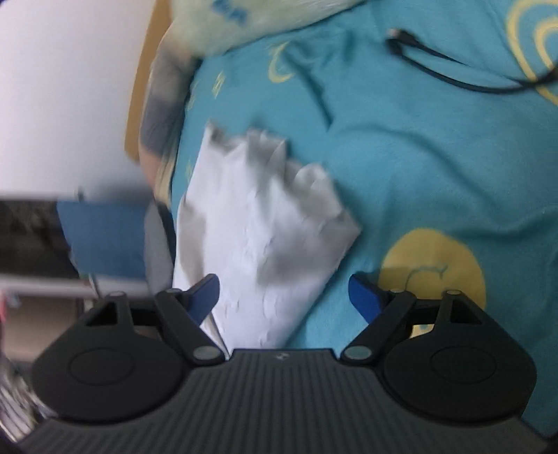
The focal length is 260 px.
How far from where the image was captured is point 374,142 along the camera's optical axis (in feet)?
0.50

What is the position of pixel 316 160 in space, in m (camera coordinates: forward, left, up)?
(0.194, -0.026, 0.040)

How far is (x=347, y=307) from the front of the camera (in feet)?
0.52

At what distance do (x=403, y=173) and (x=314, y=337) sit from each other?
13.3 cm

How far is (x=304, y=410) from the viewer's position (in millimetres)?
38

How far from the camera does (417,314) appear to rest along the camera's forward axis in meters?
0.08

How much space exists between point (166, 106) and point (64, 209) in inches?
31.90

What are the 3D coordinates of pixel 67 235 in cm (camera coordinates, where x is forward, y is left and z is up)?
(100.7, 113.1, -11.8)

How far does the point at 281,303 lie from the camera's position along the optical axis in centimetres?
16.8

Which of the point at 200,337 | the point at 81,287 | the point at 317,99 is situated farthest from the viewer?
the point at 81,287

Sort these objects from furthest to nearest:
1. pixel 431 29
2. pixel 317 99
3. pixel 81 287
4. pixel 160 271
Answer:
1. pixel 81 287
2. pixel 160 271
3. pixel 317 99
4. pixel 431 29

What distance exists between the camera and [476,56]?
0.10 metres

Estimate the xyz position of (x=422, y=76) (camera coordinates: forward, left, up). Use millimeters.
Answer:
(136, -95, 92)

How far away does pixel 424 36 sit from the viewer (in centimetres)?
13.2

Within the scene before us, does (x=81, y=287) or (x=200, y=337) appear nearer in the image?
(x=200, y=337)

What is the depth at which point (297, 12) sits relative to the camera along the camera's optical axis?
21.1 cm

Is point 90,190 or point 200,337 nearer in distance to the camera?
point 200,337

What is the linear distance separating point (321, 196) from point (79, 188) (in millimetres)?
1418

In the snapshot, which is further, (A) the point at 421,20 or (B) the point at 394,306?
(A) the point at 421,20

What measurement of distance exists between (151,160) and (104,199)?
0.75 metres

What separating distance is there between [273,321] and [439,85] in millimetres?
197

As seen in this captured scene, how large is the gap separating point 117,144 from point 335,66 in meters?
1.18

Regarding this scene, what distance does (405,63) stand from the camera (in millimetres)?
147
